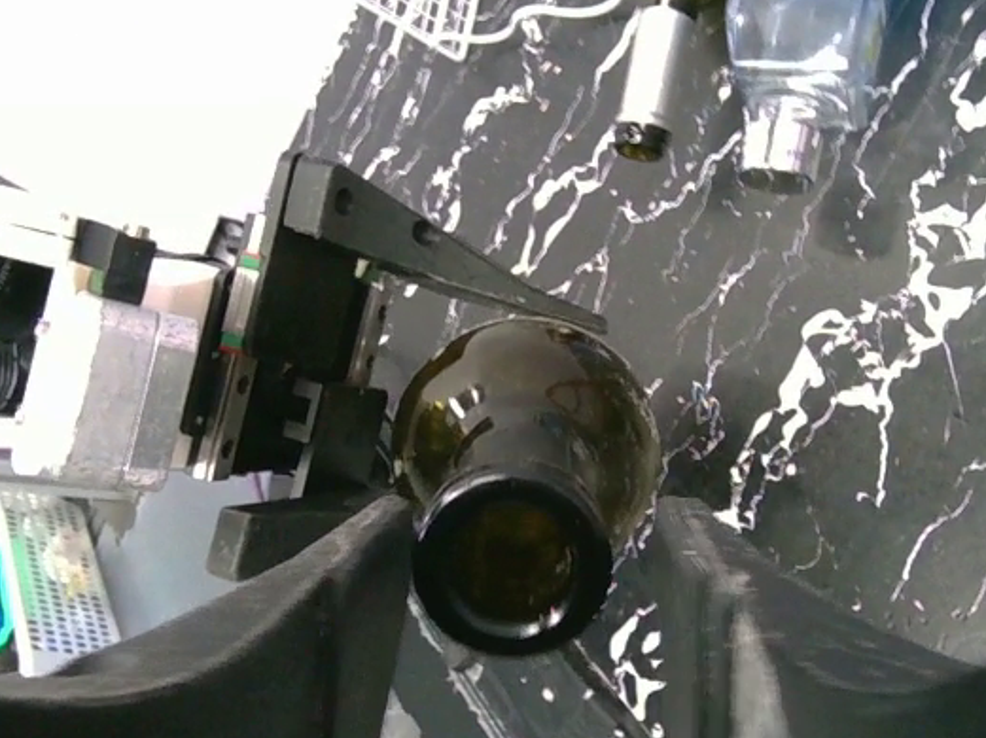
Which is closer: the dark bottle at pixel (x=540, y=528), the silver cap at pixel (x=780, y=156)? The dark bottle, I think.
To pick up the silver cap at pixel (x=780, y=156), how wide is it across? About 0.032 m, judging by the image.
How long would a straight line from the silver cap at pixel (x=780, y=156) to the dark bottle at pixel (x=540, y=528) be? Roughly 0.271 m.
